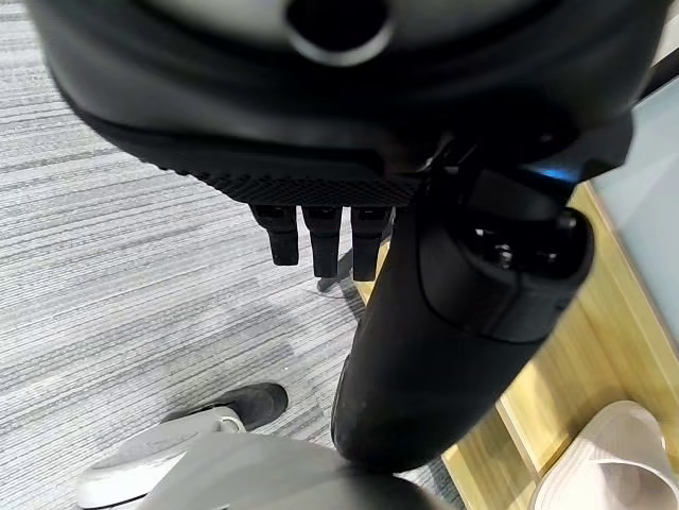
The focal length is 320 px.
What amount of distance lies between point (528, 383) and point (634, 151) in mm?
322

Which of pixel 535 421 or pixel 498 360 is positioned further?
pixel 535 421

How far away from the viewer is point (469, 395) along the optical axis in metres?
0.07

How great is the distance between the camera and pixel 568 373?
0.39 m

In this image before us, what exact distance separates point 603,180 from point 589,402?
0.29 m

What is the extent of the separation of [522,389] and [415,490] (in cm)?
32.7

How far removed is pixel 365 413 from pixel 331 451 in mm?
48

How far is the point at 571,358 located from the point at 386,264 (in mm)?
439

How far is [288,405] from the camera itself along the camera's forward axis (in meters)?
0.54

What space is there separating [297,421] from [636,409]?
0.47m

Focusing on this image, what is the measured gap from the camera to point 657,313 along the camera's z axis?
0.42 m

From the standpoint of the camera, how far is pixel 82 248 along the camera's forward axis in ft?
1.61

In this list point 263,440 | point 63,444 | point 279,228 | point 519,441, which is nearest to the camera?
point 279,228

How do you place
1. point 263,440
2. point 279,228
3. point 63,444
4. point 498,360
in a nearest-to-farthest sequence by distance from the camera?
point 498,360, point 279,228, point 263,440, point 63,444

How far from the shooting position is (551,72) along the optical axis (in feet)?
0.14

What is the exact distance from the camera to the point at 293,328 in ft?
1.87

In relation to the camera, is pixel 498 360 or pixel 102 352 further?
pixel 102 352

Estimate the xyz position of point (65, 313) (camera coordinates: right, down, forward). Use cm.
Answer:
(-42.5, 6.7, 47.1)

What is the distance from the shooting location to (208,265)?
546mm

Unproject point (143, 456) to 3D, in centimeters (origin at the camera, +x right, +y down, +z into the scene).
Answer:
(-16.8, 14.9, 25.5)

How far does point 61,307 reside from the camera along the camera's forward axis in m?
0.47

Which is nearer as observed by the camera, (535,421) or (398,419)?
(398,419)

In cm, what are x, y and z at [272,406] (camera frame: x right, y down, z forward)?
(-13.4, 22.3, 52.0)
